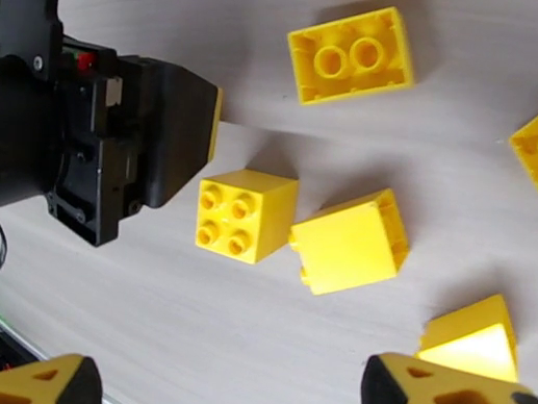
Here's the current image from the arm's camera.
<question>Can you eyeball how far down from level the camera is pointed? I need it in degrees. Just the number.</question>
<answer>61</answer>
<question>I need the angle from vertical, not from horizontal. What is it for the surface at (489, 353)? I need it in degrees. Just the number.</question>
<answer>89</answer>
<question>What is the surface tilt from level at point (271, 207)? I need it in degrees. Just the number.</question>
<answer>89</answer>
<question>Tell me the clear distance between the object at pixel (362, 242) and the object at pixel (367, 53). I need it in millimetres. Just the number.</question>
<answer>40</answer>
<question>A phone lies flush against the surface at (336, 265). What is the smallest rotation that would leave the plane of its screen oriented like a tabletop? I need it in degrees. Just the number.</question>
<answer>2</answer>
